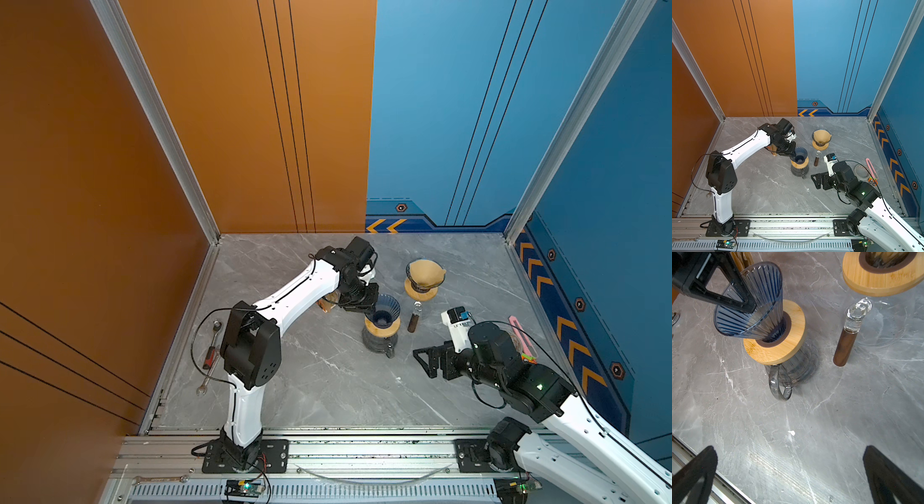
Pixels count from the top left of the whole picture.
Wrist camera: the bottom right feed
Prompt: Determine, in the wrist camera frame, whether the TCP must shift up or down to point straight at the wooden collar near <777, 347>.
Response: Up, in the image.

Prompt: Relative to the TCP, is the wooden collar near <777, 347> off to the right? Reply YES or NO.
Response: NO.

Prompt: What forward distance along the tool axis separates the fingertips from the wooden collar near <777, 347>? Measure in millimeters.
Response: The wooden collar near <777, 347>: 131 millimetres.

